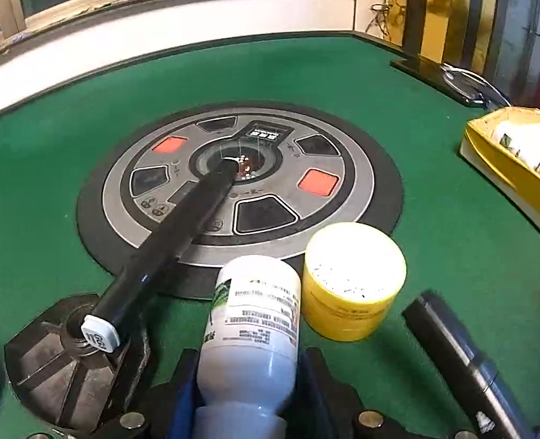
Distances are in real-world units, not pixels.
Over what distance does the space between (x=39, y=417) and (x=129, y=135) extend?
0.240 metres

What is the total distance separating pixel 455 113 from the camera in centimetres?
32.7

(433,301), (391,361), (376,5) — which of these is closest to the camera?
(433,301)

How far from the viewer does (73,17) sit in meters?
0.817

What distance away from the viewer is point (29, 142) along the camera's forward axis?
29.4cm

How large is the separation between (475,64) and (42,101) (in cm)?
179.1

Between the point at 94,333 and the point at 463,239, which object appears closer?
the point at 94,333

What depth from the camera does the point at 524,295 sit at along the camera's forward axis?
0.472ft

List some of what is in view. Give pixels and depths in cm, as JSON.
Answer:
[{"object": "yellow jar", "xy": [351, 286], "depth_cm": 11.0}, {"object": "long handle", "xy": [155, 258], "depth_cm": 12.0}, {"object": "white bottle", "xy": [250, 327], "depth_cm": 9.7}]

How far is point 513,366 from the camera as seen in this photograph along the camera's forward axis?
11.3 centimetres

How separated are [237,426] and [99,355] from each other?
0.182 feet

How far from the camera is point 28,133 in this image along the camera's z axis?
317 millimetres

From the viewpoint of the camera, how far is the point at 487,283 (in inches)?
5.91

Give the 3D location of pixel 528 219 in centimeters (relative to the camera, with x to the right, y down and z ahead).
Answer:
(19.7, -1.0, 19.4)

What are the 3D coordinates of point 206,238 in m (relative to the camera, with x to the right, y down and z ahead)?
(-0.033, 0.009, 0.170)

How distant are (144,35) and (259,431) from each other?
1247mm

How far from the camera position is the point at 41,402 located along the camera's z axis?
8.4 centimetres

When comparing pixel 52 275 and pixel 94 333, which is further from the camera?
pixel 52 275
